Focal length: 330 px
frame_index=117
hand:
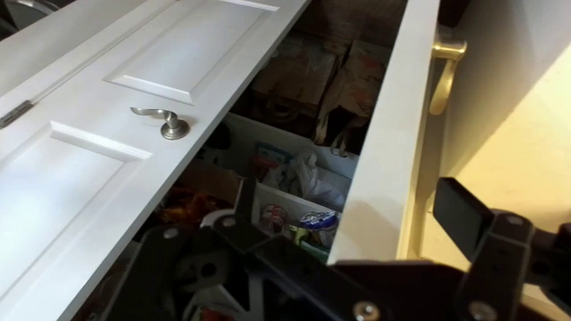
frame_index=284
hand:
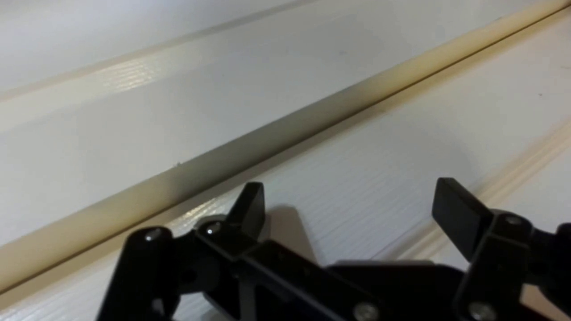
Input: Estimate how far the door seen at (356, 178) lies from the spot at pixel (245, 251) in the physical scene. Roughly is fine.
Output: 100 millimetres.
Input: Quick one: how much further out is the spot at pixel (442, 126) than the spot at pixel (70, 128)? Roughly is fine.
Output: 42 millimetres.
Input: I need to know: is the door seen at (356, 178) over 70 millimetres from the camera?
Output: Yes.
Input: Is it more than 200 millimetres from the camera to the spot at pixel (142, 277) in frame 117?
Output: No.
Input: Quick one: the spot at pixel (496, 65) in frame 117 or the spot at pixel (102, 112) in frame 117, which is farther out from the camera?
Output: The spot at pixel (102, 112) in frame 117.
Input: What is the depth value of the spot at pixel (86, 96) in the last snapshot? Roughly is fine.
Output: 185 millimetres.
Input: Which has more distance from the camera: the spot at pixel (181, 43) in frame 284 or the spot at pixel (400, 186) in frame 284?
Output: The spot at pixel (181, 43) in frame 284.
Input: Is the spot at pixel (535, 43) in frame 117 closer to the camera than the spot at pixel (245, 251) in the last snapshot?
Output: No.
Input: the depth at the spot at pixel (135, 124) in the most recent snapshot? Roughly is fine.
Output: 167 millimetres.
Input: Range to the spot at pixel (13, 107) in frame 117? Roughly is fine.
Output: 808 millimetres.
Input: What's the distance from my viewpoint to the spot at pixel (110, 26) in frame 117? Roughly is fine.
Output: 1077 millimetres.
